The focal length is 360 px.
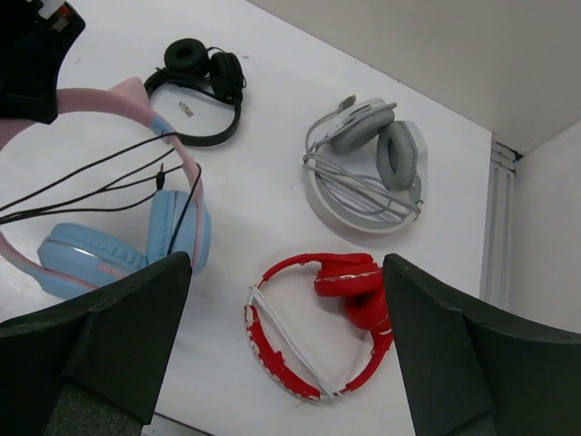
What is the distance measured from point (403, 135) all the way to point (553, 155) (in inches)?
14.85

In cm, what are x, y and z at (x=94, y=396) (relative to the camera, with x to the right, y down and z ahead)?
(-4.7, 4.2, 8.1)

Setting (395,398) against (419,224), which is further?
(419,224)

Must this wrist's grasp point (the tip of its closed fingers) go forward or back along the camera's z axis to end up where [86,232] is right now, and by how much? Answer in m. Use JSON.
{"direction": "forward", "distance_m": 0.145}

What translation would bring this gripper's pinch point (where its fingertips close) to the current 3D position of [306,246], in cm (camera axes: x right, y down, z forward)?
(1.7, 2.6, 36.9)

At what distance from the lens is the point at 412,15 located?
0.622 meters

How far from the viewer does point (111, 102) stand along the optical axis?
0.331 metres

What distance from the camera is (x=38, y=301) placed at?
39.1cm

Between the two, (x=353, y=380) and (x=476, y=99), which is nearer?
(x=353, y=380)

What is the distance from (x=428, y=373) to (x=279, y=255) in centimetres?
40.7

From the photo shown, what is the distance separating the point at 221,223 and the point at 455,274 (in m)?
0.380

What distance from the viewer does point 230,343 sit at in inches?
17.00

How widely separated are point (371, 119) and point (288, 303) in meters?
0.296

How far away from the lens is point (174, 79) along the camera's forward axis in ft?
1.799

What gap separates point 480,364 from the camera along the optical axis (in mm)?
69

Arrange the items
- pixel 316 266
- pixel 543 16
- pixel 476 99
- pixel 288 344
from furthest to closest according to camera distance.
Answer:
pixel 476 99, pixel 543 16, pixel 316 266, pixel 288 344

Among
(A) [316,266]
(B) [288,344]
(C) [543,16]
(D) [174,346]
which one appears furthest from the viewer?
(C) [543,16]

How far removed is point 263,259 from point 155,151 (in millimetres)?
220

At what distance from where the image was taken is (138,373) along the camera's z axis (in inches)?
4.06

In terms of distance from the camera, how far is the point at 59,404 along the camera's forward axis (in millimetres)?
70

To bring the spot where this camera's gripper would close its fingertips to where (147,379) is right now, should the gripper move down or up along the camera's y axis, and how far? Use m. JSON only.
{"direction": "down", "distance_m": 0.031}

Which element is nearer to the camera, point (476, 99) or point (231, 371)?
point (231, 371)

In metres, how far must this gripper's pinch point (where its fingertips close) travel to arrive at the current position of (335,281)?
0.295

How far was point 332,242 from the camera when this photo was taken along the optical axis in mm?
533

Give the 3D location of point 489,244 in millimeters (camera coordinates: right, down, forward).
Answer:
(347, 53, 641)

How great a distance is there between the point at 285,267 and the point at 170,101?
315 mm

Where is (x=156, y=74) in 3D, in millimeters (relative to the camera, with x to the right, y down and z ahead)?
(-214, -212, 535)
